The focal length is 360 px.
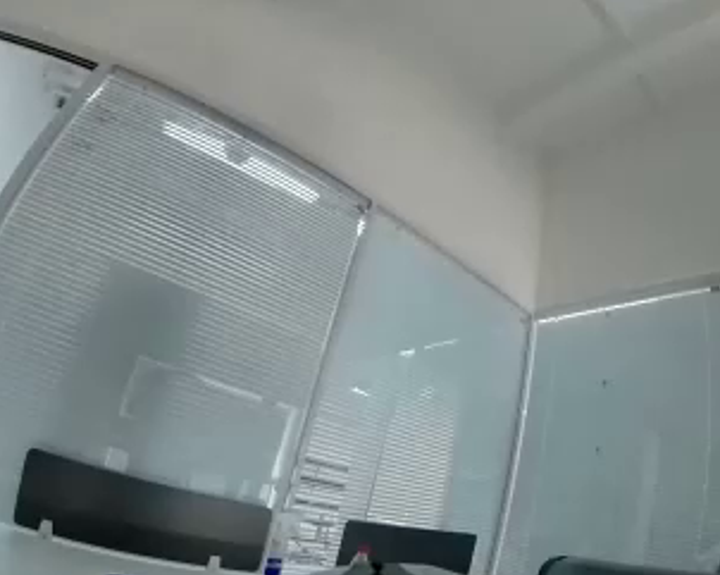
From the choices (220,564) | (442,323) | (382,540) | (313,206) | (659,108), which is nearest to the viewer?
(220,564)

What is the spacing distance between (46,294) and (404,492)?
4.605ft

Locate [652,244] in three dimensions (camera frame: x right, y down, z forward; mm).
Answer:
(1492, -311, 1609)

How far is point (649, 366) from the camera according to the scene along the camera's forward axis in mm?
1320

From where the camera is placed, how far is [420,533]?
3.922ft

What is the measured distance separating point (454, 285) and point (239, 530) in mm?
1382

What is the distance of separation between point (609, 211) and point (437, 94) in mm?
1195

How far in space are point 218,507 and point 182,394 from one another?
1.168ft

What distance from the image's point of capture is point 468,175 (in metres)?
2.006

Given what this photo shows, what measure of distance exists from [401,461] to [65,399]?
1.173 meters

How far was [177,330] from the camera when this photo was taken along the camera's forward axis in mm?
1041

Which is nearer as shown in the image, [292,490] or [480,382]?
[292,490]

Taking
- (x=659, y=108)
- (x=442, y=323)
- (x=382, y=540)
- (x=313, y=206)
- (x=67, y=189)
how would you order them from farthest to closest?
(x=659, y=108), (x=442, y=323), (x=313, y=206), (x=382, y=540), (x=67, y=189)

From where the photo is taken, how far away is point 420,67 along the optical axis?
206.8 centimetres

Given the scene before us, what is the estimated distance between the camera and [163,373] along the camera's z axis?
978 mm

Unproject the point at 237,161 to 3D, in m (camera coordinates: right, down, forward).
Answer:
(-0.437, -0.470, 1.312)

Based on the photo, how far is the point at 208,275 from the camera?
3.748 feet

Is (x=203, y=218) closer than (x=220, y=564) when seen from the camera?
No

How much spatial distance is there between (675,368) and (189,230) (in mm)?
1964

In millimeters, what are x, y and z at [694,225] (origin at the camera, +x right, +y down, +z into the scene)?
(1641, -424, 1455)

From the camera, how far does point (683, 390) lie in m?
1.147

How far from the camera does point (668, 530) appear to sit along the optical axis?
88.6 cm

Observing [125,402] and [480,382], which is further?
[480,382]
